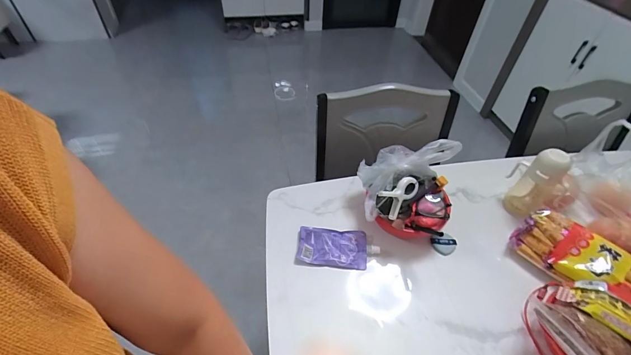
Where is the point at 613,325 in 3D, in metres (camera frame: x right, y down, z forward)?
(0.457, 0.226, 0.493)

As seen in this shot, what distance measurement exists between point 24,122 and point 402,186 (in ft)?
1.917

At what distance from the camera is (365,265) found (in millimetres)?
666

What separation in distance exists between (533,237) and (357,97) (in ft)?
1.672

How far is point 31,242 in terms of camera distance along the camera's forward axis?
175 millimetres

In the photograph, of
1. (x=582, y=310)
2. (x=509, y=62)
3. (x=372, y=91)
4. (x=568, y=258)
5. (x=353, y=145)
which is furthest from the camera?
(x=509, y=62)

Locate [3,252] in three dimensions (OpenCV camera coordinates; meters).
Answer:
(-0.158, 0.038, 0.162)

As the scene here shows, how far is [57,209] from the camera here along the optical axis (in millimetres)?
192

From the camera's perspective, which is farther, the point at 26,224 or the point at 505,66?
the point at 505,66

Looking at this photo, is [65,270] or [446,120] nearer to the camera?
[65,270]

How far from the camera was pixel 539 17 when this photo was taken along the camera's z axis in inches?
72.01

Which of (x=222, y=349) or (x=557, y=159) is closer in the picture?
(x=222, y=349)

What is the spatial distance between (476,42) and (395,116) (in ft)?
6.826

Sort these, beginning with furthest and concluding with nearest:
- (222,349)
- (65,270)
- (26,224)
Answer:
(222,349) → (65,270) → (26,224)

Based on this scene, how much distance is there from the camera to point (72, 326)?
0.644 ft

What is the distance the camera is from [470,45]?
2.523 m

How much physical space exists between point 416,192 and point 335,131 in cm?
35.8

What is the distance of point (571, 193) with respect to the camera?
73.9cm

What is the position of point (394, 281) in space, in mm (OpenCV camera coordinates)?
(159, 211, 651)

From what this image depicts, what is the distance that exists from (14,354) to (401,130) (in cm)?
88.4

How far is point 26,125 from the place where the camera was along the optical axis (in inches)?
7.33

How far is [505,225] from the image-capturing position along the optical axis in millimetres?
769

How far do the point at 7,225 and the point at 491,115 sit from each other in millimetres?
2672
